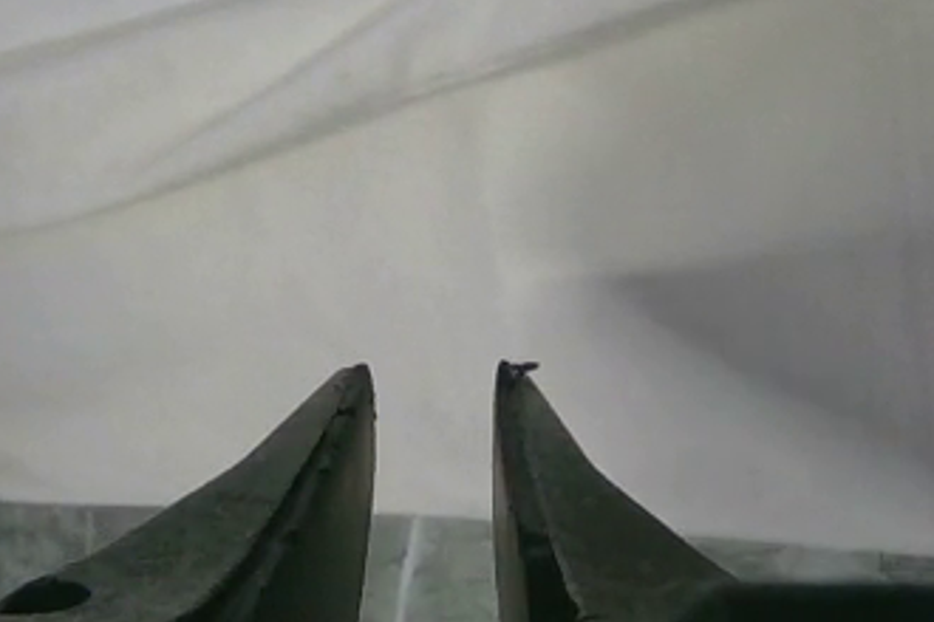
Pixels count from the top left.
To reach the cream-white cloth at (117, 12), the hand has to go left.
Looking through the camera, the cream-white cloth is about 0.195 m away.
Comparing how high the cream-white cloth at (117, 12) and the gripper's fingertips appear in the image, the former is higher.
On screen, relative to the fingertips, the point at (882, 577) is lower.
